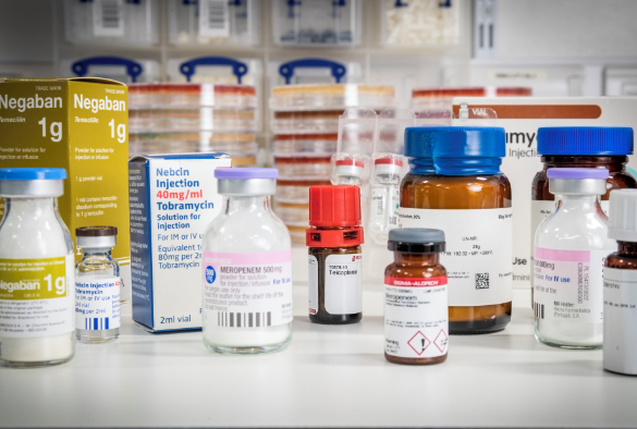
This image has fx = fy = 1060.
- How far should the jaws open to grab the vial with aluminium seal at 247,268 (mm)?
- approximately 31mm
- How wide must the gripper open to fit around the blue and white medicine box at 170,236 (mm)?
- approximately 28mm
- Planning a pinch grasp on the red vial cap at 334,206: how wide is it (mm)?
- approximately 20mm
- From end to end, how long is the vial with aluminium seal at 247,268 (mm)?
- approximately 66mm
